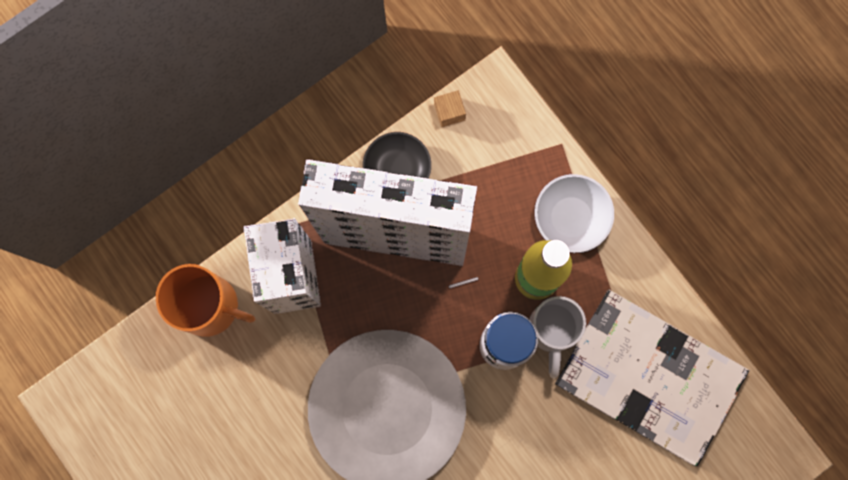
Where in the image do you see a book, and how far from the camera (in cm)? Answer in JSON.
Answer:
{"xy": [652, 378], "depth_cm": 140.9}

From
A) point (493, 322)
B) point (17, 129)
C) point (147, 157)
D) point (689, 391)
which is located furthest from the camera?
point (147, 157)

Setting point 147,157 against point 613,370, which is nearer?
point 613,370

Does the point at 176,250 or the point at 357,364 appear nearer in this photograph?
the point at 357,364

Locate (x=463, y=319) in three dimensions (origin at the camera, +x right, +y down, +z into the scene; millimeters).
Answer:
(54, 108, 1441)

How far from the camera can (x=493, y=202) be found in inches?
57.69

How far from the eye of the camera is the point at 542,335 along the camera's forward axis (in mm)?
1432

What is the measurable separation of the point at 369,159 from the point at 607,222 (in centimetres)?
33.6

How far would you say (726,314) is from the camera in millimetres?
2136

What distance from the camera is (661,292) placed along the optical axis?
144.5 centimetres

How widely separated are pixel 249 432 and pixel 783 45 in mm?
1435

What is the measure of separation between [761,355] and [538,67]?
0.74m

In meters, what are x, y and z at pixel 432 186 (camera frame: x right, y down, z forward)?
(0.009, -0.060, 1.182)

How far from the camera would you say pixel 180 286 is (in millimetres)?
1431

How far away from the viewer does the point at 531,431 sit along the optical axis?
1418 millimetres

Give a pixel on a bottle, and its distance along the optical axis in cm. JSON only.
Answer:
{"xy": [543, 269], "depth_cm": 126.7}

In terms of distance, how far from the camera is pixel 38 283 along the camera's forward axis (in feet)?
7.09

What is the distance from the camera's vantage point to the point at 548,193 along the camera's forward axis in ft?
4.74

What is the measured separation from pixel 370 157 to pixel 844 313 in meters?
1.17
